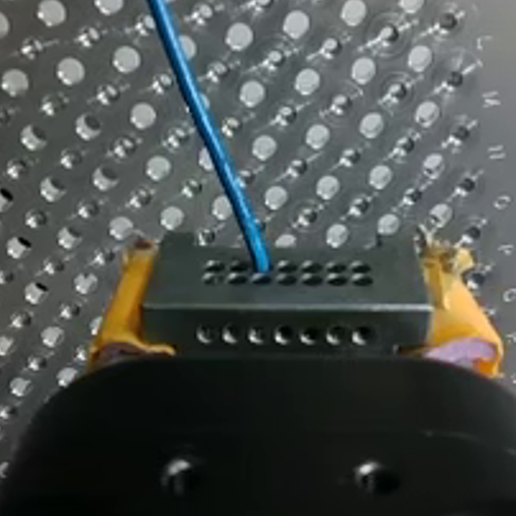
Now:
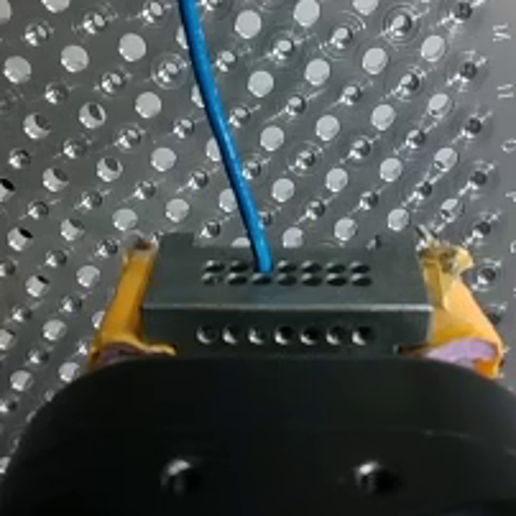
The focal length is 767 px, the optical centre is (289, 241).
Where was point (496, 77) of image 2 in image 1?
[482, 85]
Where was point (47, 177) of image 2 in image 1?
[44, 187]
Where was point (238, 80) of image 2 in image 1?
[230, 90]
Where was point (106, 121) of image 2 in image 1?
[101, 131]
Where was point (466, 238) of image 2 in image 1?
[455, 243]
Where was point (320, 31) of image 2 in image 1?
[310, 43]
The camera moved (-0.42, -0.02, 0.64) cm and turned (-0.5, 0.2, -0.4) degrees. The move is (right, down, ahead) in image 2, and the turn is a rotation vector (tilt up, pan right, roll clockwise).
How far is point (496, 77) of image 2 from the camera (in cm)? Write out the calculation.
In image 1: (482, 85)
Lens distortion: small
With the camera's turn undone = (482, 85) rotated by (0.5, -0.2, 0.4) degrees = (481, 80)
Disparity in x = 481 - 496 = -15 px
Pixels from centre = 481 - 289 = 192 px
Depth = (focal length * move right - pixels from centre * move ahead) / disparity = (767 * (-0.42) - 192 * 0.64) / (-15) = (-322.14 - 122.88) / (-15) = -445.02 / (-15) = 29.7 cm
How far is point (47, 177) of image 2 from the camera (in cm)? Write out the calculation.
In image 1: (44, 187)
Lens distortion: small
With the camera's turn undone = (44, 187) rotated by (0.5, -0.2, 0.4) degrees = (41, 178)
Disparity in x = 41 - 47 = -6 px, too small to triangulate
Estimated depth ~ 29.6 cm
